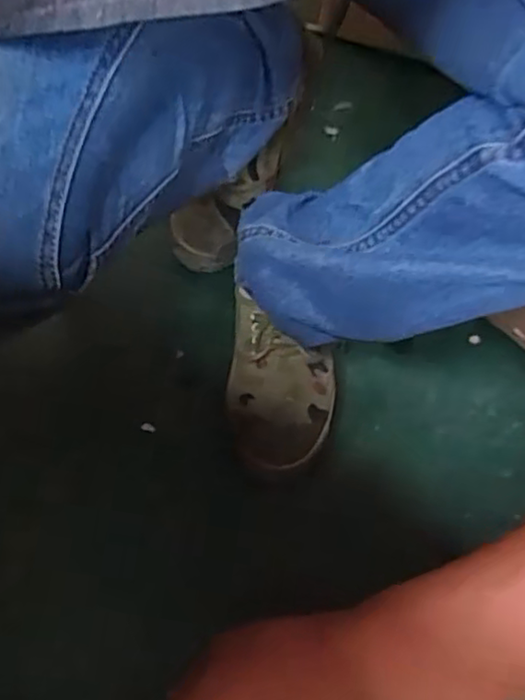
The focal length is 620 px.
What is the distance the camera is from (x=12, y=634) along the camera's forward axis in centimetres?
50.3

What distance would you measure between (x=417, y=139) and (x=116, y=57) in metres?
0.187

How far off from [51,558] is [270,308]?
0.304m

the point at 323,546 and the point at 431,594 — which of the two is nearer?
the point at 431,594

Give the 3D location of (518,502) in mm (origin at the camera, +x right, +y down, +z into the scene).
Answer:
(243, 152, 597)

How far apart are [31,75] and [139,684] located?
44.7 centimetres

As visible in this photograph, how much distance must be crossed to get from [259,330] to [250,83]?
22.1cm

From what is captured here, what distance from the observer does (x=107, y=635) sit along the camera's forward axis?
1.672ft

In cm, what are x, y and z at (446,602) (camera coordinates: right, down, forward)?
(6.5, 9.1, 21.2)

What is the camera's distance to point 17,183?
36.0 cm

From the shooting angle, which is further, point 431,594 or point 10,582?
point 10,582

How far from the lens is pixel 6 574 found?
53.6 centimetres

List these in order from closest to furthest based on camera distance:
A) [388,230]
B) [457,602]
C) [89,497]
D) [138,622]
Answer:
[457,602]
[388,230]
[138,622]
[89,497]

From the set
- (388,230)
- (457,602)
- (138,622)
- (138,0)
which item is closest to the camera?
(457,602)

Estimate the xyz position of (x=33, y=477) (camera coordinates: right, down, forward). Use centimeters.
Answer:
(-22.4, 12.8, 58.3)

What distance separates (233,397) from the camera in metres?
0.590

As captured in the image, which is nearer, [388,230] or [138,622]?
[388,230]

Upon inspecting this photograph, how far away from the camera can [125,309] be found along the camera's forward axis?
66.4cm

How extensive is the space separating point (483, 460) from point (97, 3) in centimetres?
49.6

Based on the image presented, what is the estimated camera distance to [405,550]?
576mm

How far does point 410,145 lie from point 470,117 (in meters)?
0.068

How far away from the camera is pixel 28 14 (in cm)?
34.5

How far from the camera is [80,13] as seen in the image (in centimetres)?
34.0
